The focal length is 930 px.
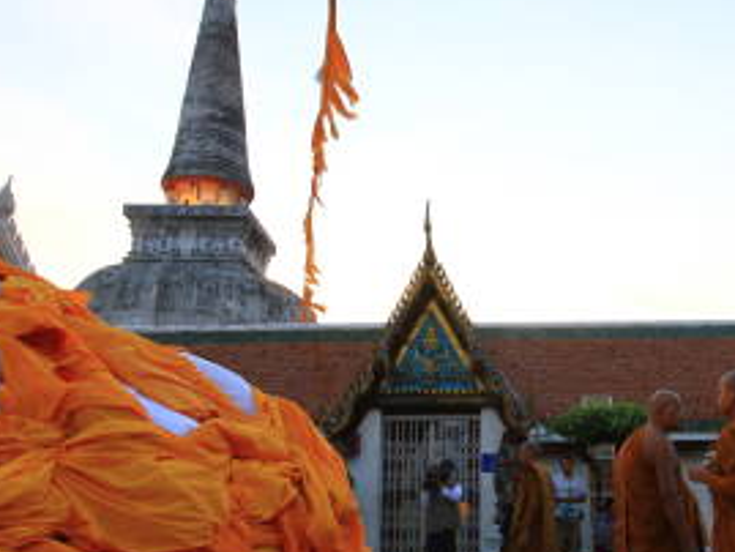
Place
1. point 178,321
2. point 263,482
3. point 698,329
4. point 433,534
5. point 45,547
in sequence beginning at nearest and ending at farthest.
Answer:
point 45,547
point 263,482
point 433,534
point 698,329
point 178,321

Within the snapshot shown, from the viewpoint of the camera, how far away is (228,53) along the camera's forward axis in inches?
1189

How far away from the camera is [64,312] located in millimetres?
3794

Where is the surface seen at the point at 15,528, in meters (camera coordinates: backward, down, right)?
(-2.59, 0.67, -0.91)

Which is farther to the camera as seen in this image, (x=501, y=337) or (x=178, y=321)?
(x=178, y=321)

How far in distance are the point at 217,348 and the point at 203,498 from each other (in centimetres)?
1450

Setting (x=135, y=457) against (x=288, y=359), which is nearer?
(x=135, y=457)

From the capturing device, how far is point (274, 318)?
27.6m

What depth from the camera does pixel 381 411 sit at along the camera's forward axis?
563 inches

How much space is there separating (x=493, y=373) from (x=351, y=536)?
1022cm

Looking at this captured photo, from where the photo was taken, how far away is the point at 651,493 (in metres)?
4.88

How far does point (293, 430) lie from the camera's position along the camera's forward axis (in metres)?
4.03

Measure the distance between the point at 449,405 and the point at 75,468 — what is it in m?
11.6

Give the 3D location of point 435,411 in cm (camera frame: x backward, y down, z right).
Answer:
(-1418, 208, 106)

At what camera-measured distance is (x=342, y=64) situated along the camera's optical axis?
428cm

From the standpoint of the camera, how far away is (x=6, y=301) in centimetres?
360

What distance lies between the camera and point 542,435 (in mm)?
13408

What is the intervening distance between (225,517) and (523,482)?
4.94 meters

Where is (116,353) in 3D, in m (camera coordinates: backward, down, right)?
(-3.57, 0.29, -0.90)

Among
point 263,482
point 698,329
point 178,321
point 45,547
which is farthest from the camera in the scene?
point 178,321

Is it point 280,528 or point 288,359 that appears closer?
point 280,528

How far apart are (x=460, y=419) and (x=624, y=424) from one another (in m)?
2.99

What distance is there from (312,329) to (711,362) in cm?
717
